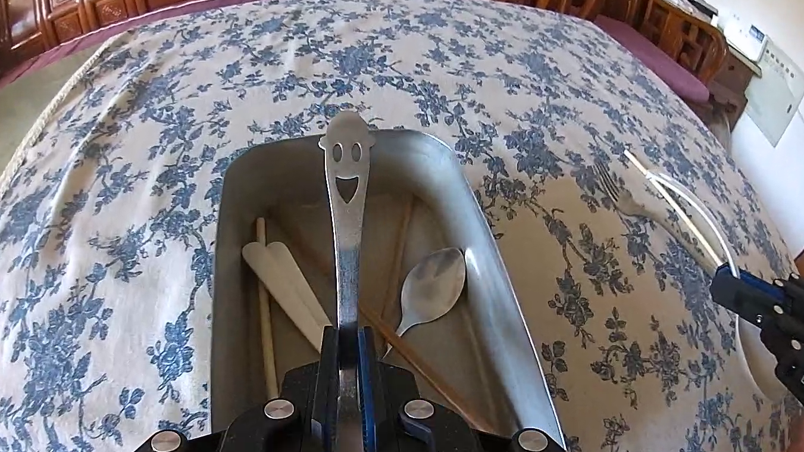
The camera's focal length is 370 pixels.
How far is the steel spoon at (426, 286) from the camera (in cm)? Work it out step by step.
Physical size: about 3.0 cm
Edges: (416, 265), (440, 317)
Apparent size = sqrt((440 - 416)^2 + (317 - 265)^2) = 57 px
Depth = focal length * physical size / apparent size = 370 * 3.0 / 57 = 19.5 cm
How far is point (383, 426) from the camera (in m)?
0.08
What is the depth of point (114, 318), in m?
0.19
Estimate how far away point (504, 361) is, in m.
0.15
